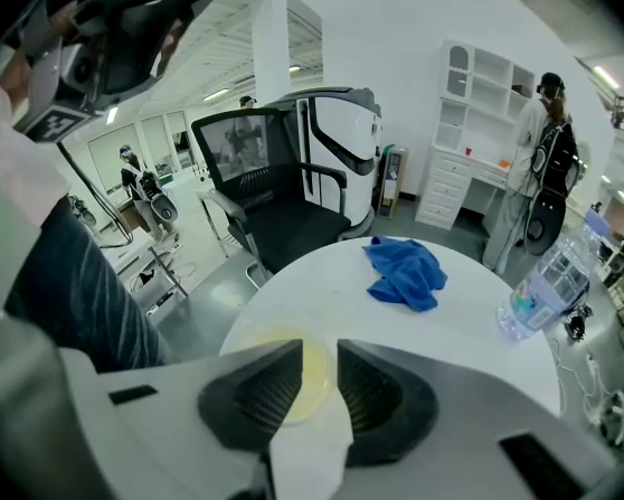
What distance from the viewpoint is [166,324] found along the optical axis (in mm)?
916

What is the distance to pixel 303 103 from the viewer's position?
735 mm

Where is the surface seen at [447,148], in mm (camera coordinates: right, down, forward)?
(1351, -1040, 1260)

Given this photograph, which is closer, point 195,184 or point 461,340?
point 461,340

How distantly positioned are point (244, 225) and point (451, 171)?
167.8 centimetres

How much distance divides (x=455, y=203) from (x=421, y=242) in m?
1.540

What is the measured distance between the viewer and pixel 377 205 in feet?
5.451

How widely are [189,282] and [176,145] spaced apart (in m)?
5.899

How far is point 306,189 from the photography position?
103.9cm

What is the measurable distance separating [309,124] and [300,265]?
2.850ft

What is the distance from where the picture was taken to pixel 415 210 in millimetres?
1747

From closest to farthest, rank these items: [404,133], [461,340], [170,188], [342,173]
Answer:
[461,340], [342,173], [404,133], [170,188]

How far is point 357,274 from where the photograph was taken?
255mm

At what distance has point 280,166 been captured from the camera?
86.9 cm

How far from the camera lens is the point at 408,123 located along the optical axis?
1.451m

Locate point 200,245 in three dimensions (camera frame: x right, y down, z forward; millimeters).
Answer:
(-1390, -64, 1893)

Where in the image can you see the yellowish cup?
(309, 387)

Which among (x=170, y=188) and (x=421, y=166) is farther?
(x=170, y=188)
